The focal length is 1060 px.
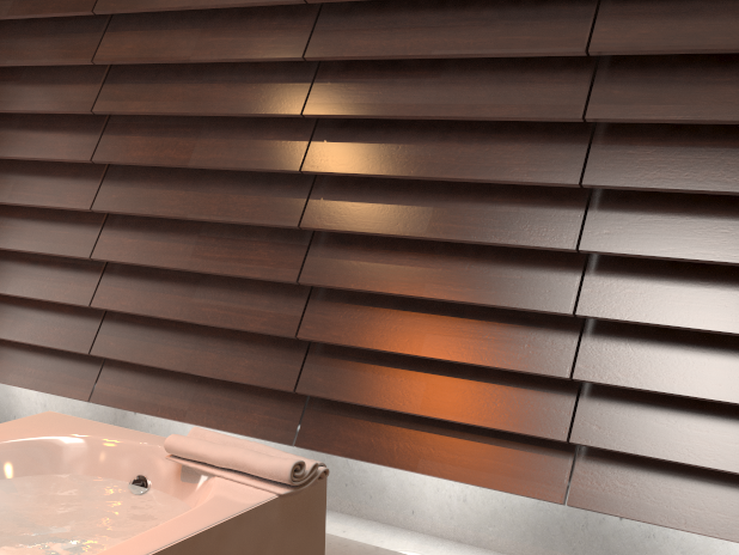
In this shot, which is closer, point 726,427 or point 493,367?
point 726,427

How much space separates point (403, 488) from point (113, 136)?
173 centimetres

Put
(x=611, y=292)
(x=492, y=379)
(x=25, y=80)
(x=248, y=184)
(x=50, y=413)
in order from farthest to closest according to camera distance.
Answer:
1. (x=25, y=80)
2. (x=248, y=184)
3. (x=492, y=379)
4. (x=611, y=292)
5. (x=50, y=413)

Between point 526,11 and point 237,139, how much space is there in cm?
115

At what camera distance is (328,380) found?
11.9 feet

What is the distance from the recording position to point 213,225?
3892 millimetres

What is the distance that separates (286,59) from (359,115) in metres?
0.35

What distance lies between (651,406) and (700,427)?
0.15 m

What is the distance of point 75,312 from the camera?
4.28m

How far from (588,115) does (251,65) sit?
1.30 meters

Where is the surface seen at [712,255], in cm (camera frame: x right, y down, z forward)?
(93, -6, 290)

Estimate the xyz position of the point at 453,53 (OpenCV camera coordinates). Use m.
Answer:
(0.26, -0.69, 3.23)

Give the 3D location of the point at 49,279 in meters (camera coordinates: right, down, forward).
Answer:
(-1.30, 0.01, 4.29)

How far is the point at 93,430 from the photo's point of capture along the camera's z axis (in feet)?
8.84

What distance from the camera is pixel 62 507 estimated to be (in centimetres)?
238

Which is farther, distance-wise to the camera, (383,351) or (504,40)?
(383,351)

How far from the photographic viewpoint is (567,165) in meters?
3.11

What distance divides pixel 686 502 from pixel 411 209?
47.1 inches

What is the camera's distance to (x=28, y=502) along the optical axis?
2.40 m

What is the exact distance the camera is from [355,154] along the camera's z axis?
11.4 feet

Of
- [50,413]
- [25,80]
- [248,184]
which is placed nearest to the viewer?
[50,413]

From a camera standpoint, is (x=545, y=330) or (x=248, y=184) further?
(x=248, y=184)

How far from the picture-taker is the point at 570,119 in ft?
10.1
